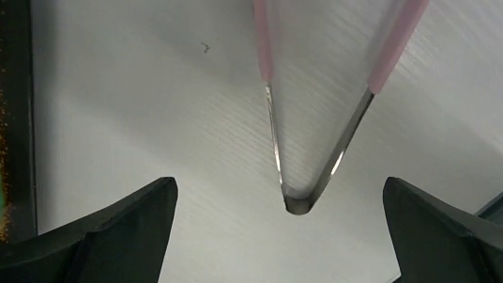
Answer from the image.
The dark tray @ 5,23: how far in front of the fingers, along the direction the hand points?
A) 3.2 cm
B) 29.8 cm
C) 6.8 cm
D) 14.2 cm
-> C)
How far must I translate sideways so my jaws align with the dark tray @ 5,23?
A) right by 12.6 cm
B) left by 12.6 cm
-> B)
